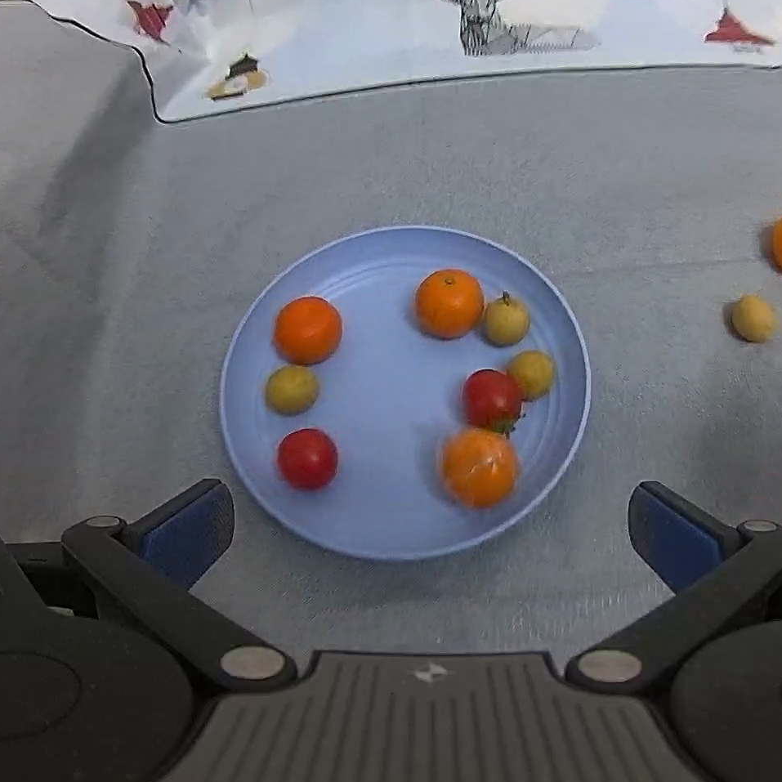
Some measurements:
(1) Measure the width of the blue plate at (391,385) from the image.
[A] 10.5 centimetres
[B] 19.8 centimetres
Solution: B
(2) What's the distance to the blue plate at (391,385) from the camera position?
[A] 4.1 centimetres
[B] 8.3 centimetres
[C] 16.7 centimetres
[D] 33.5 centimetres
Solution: D
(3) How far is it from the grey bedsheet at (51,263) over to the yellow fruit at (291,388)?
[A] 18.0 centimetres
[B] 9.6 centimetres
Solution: A
